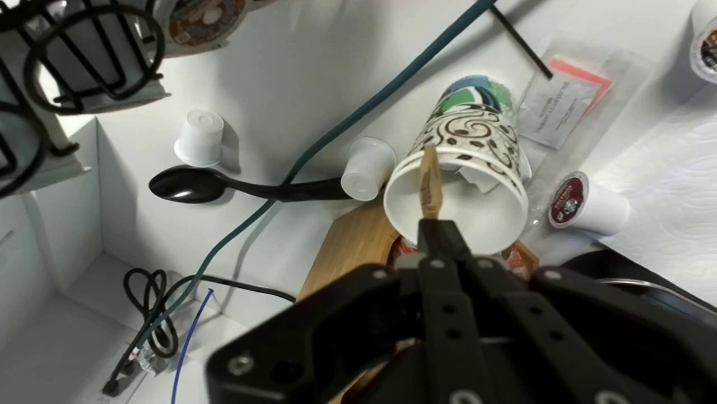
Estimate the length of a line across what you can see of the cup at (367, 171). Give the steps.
Real size ≈ 5.9 cm
Opposite edges: (360, 200), (377, 139)
Size in the image = sqrt((377 - 360)^2 + (200 - 139)^2) = 63 px
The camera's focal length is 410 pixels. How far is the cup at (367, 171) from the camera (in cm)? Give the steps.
Distance from the camera = focal length * real size / size in the image = 410 * 5.9 / 63 = 38.4 cm
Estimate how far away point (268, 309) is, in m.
0.708
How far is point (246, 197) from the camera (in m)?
0.509
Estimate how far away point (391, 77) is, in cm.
33.2
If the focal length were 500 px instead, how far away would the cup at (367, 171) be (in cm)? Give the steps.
Distance from the camera = focal length * real size / size in the image = 500 * 5.9 / 63 = 46.8 cm
